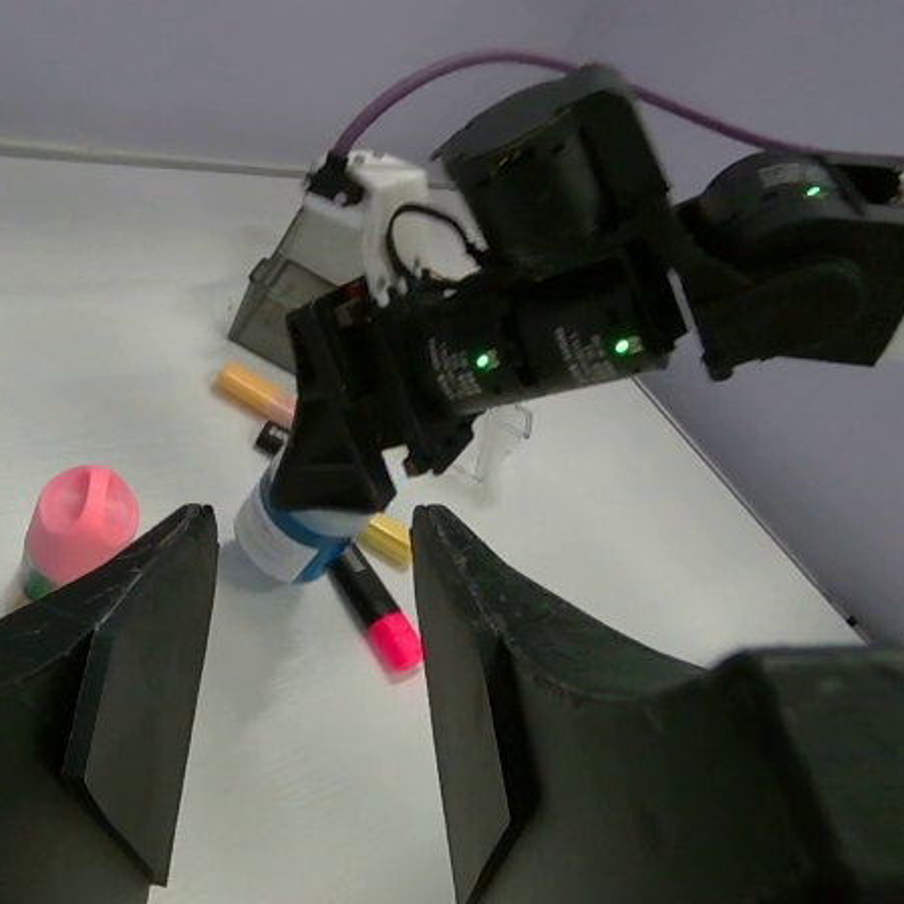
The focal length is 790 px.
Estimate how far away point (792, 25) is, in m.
0.759
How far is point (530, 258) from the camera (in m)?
0.292
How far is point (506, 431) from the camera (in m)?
0.596
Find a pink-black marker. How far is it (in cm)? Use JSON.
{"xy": [397, 643], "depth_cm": 48.1}
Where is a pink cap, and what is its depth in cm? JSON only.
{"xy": [87, 510], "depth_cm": 31.0}
